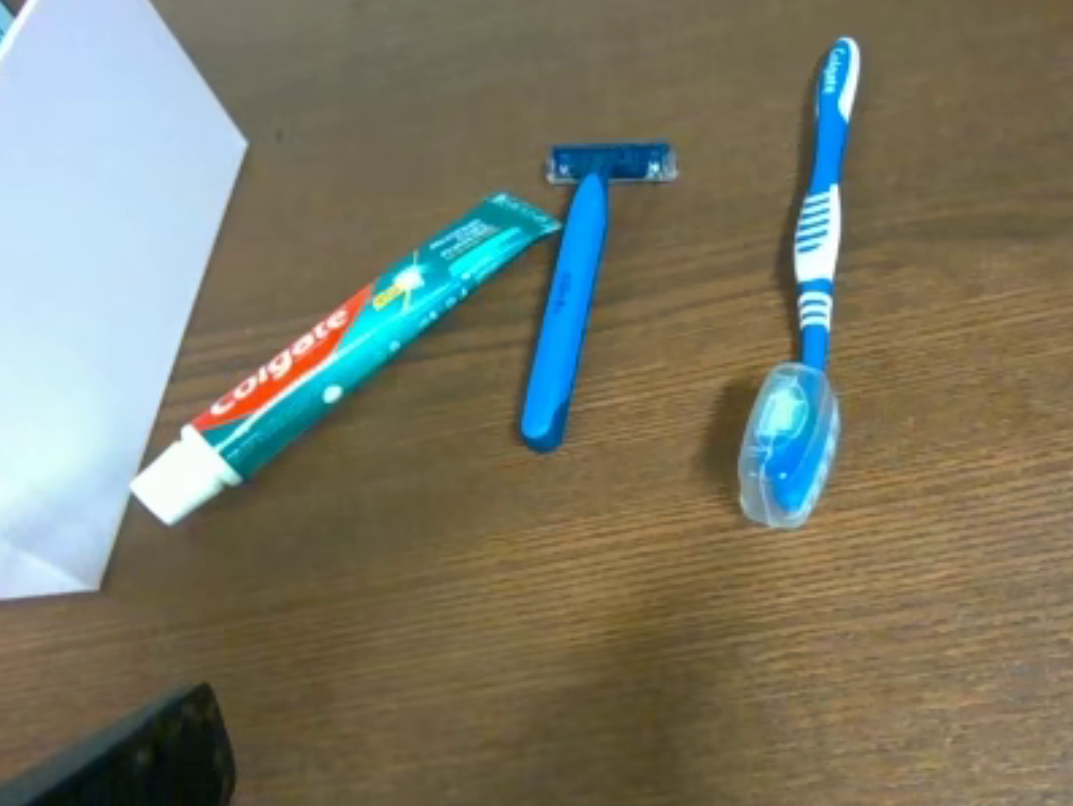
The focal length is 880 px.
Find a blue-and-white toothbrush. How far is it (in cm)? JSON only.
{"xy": [785, 444], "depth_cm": 20.7}
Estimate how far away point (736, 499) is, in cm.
22.3
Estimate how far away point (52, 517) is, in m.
0.229
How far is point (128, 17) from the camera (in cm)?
28.0
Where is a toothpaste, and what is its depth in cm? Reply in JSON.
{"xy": [258, 417], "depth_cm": 24.3}
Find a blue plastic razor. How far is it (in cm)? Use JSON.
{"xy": [593, 166], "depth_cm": 29.3}
